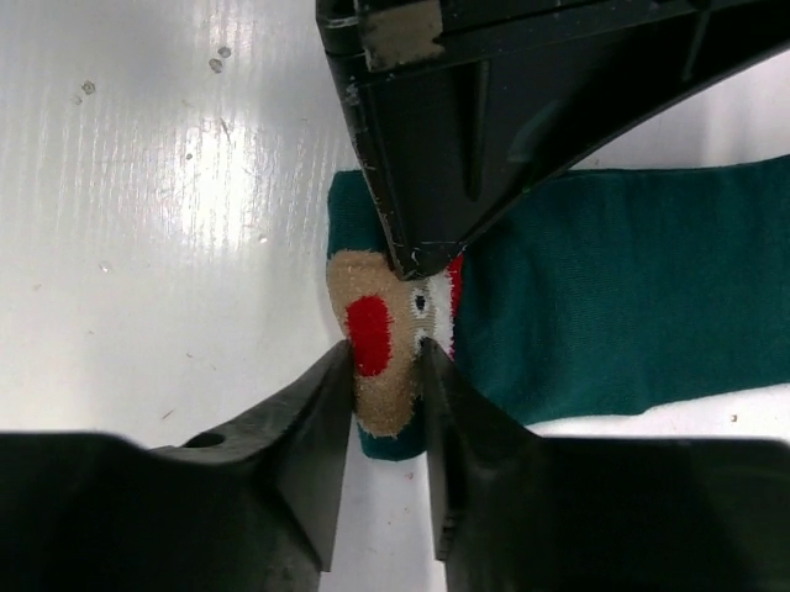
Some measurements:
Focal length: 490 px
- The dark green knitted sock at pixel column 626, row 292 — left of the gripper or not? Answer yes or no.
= no
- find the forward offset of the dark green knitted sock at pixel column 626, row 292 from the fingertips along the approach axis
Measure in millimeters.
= 28
